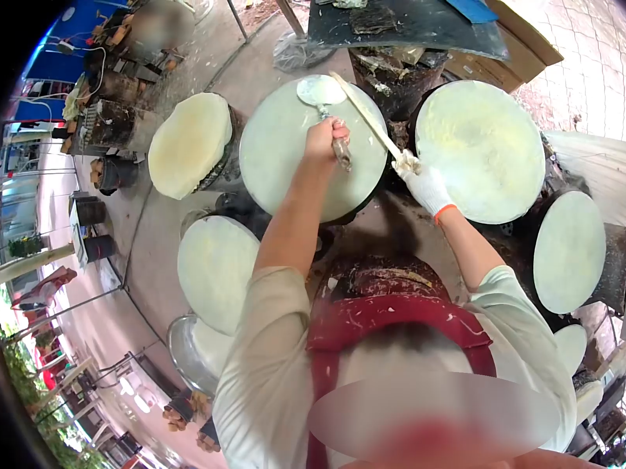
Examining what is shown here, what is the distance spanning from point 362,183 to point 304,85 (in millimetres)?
295

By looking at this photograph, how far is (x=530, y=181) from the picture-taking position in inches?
16.99

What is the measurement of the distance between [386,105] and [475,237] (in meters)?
0.754

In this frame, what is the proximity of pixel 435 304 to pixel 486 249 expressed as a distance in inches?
6.67

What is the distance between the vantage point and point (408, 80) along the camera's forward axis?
2.065ft

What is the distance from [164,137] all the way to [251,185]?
44.3 cm

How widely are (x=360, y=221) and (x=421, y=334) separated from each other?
1.079 meters

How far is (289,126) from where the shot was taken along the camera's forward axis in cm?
56.4

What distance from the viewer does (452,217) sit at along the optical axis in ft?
1.257

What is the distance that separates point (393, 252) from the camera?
1278 mm

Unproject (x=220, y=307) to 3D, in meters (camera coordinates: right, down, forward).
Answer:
(-0.290, 0.217, 0.681)

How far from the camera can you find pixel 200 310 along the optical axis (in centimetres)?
71.0

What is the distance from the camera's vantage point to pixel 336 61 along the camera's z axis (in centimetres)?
123.7

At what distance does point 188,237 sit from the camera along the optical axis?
0.686 meters

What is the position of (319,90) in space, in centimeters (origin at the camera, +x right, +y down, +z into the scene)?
(0.4, -35.6, 52.1)

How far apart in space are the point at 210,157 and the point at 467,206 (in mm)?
712

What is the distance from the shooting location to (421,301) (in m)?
0.291

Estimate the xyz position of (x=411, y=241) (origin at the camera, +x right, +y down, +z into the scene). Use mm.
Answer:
(540, 33, 1253)
